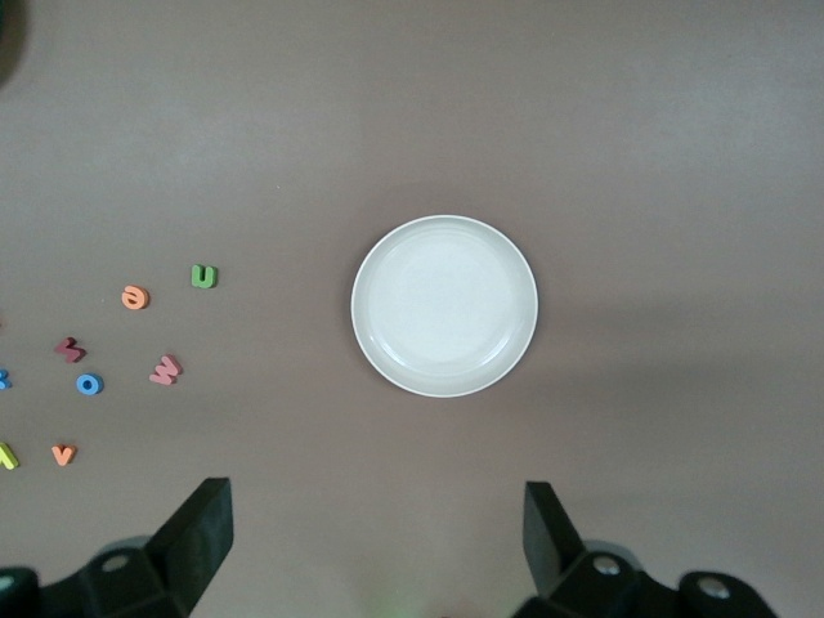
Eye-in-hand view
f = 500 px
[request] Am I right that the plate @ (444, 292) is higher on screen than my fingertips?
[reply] yes
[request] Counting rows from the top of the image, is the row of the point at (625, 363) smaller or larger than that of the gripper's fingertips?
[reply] smaller
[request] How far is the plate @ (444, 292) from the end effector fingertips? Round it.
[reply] 0.39 metres
